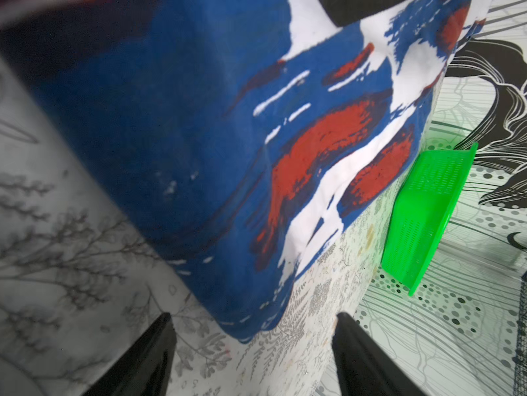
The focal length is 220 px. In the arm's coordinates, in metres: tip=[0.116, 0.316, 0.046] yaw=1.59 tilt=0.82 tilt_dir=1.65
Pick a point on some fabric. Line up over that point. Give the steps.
Fabric: pixel (240, 117)
Going straight down, the gripper lands at: (240, 310)
Error right in the image ~ 0.008 m
Error up in the image ~ 0.078 m
Image right, in the arm's axes = (cos(yaw), sin(yaw)) = (cos(1.59), sin(1.59)) = (-0.019, 1.000)
Image up, in the arm's axes = (-sin(yaw), cos(yaw)) = (-1.000, -0.019)
Move = error right * image right + error up * image up = 0.008 * (-0.019, 1.000) + 0.078 * (-1.000, -0.019) = (-0.078, 0.007) m
Goal = tip + move = (0.116, 0.316) + (-0.078, 0.007) = (0.038, 0.323) m
Length of the move = sqrt((-0.078)**2 + 0.007**2) = 0.078 m
Already lined up (within 0.02 m)? 0.078 >= 0.02, so no
